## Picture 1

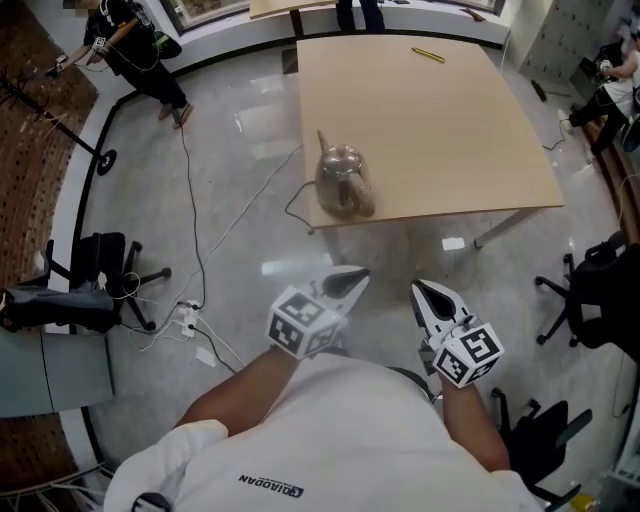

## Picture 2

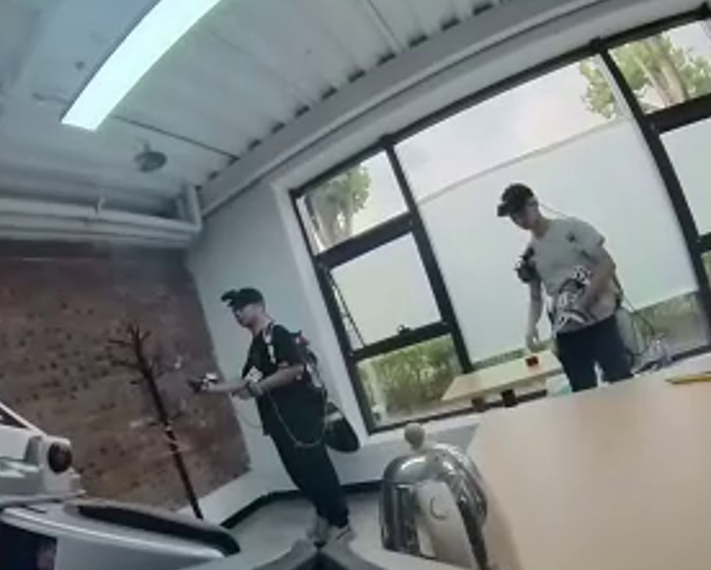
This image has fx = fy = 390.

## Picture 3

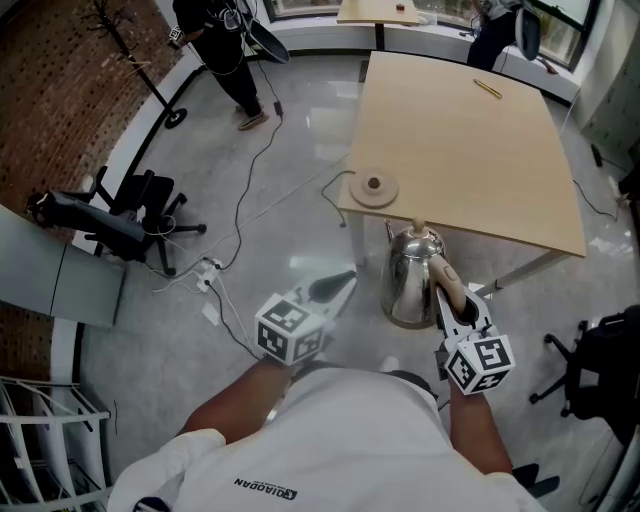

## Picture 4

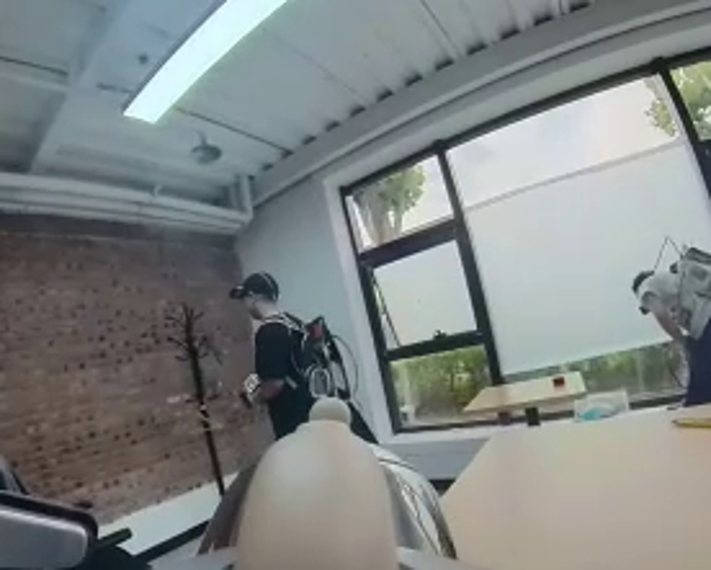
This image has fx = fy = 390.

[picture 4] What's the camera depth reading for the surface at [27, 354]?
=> About 6.2 feet.
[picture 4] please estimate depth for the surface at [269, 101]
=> 8.1 feet, roughly.
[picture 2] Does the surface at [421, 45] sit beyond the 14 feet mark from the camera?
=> No.
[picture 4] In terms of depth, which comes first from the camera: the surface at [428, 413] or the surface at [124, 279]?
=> The surface at [124, 279] sits closer.
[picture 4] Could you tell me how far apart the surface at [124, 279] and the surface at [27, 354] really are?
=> My estimate is 2.9 feet.
